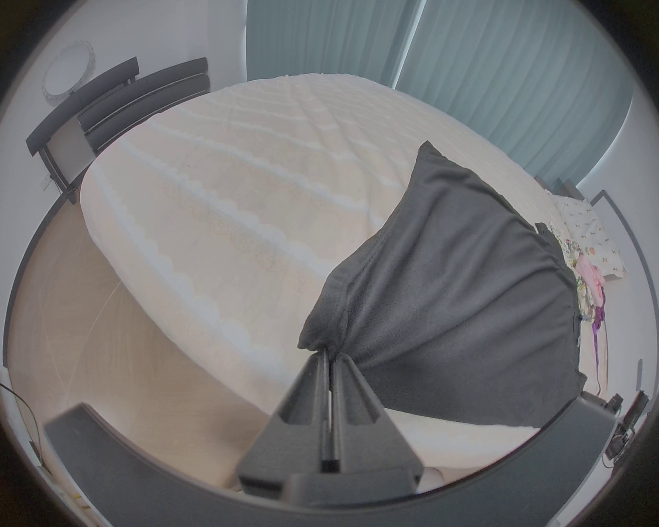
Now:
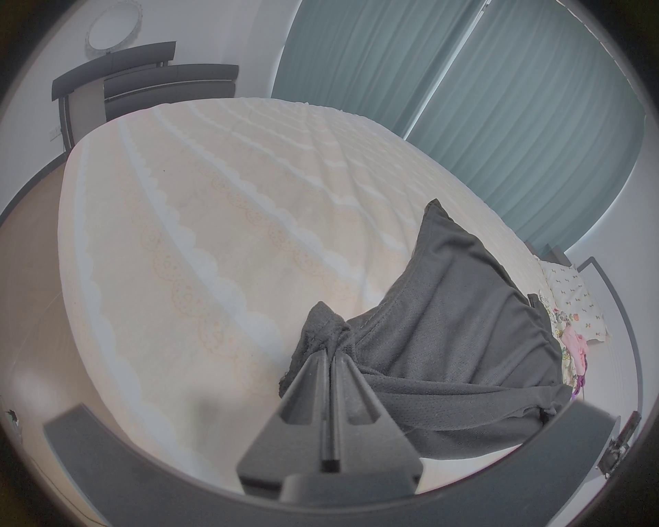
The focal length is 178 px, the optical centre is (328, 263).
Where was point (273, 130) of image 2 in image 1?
[265, 110]
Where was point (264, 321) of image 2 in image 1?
[300, 244]
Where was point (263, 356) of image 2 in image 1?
[305, 266]
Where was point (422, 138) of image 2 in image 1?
[411, 84]
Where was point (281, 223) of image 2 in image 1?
[296, 182]
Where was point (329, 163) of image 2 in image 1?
[322, 128]
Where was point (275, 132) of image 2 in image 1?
[267, 111]
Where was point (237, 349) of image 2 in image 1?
[286, 265]
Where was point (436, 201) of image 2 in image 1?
[427, 142]
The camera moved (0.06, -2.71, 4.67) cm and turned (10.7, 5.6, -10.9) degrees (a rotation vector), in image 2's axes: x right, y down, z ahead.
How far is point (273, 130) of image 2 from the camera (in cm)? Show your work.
Same point in image 1: (265, 110)
Lens distortion: too large to triangulate
Depth ~ 28.0 cm
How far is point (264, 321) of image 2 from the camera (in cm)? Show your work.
Same point in image 1: (300, 244)
Lens distortion: small
Corrected for the turn = (300, 244) rotated by (-10.7, -5.6, 10.9) degrees = (283, 270)
Shift in y = 270 - 321 = -51 px
Pixels from centre = 270 - 263 = 7 px
Depth = (focal length * move down - pixels from centre * move ahead) / shift = (178 * (-2.71) - 7 * 4.67) / (-51) = (-482.38 - 32.69) / (-51) = -515.07 / (-51) = 10.1 cm
